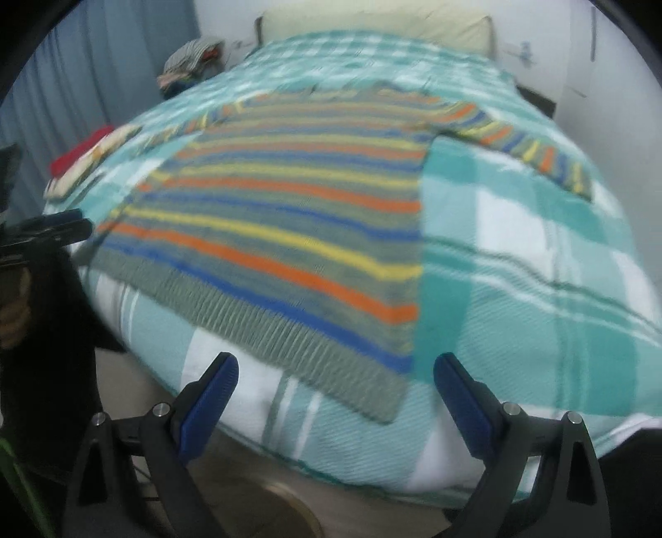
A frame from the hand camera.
Now find how far the spot at (367, 402) is from the spot at (512, 379). No need to be exact. Answer in a sentence. A string stretched from the spot at (512, 379) to the spot at (367, 402) would measure 8 cm.
Determine the distance from the spot at (529, 378) to the spot at (312, 201). No need to be exact. Answer in a sentence. Taking depth into account, the spot at (529, 378) and the spot at (312, 201) are 20 cm apart.
Guess how far the spot at (367, 402) is from the lens. No need to be exact. Answer in a sentence. The picture puts the spot at (367, 402) at a depth of 12 cm.
the depth at the spot at (283, 151)? No need to be exact. Answer in a sentence. Relative to the camera, the spot at (283, 151) sits at a depth of 26 cm.
